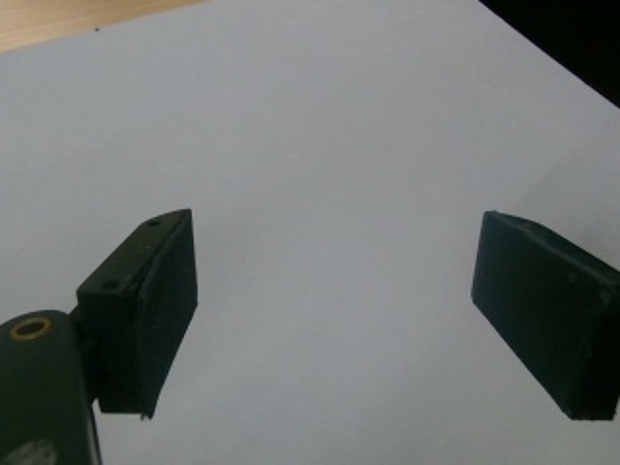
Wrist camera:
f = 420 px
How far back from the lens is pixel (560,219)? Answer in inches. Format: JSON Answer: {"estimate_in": 12.9}
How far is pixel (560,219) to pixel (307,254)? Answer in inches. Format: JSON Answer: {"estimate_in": 8.3}
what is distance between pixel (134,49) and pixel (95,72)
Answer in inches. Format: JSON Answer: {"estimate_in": 1.4}
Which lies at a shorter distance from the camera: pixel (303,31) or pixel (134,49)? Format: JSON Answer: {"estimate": "pixel (134,49)"}
